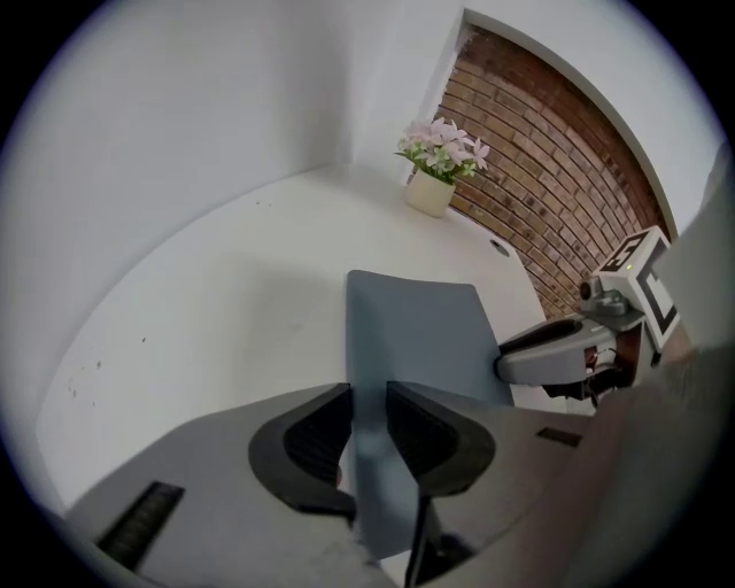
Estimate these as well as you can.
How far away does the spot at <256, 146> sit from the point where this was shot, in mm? 200
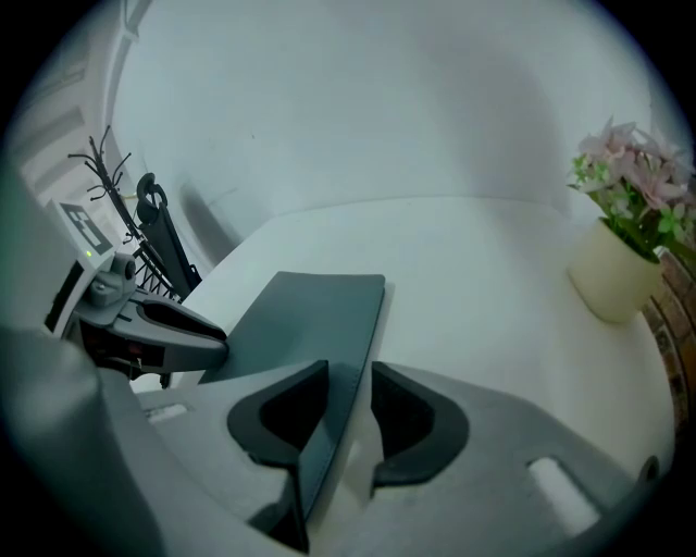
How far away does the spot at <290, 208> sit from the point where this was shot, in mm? 484
